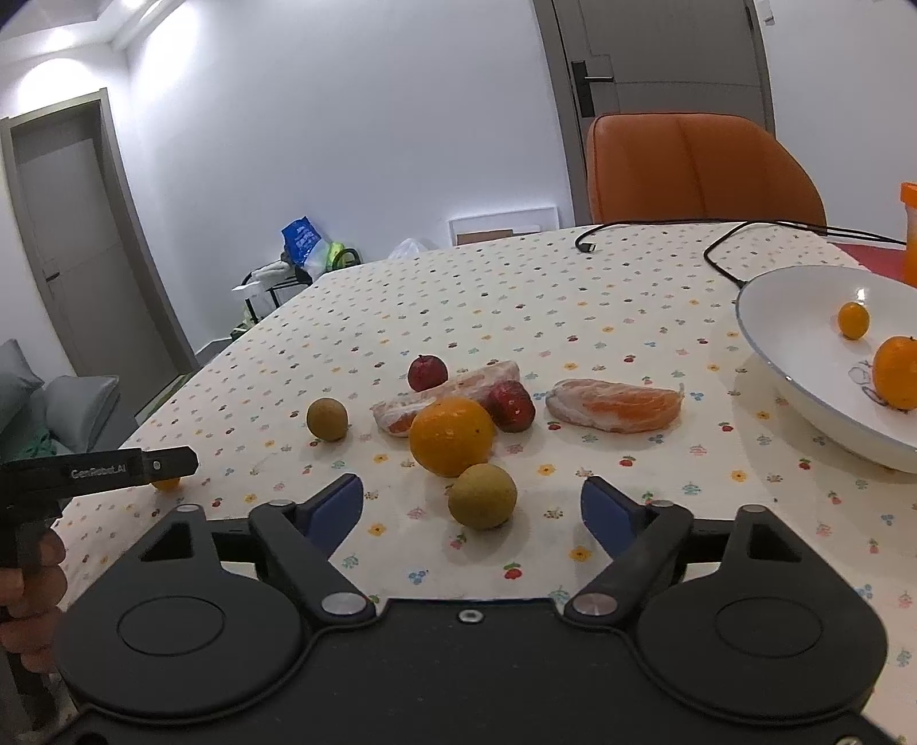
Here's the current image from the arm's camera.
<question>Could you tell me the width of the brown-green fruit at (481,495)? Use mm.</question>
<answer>Roughly 27 millimetres.</answer>
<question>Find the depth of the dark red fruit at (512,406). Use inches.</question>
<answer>Roughly 8.2 inches.</answer>
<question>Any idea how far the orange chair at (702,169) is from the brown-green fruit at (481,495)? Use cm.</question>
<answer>Best guess: 69.2 centimetres.</answer>
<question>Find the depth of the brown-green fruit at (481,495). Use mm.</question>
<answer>It's roughly 159 millimetres from the lens.</answer>
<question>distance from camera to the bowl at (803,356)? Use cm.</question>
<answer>Its depth is about 20.1 centimetres.</answer>
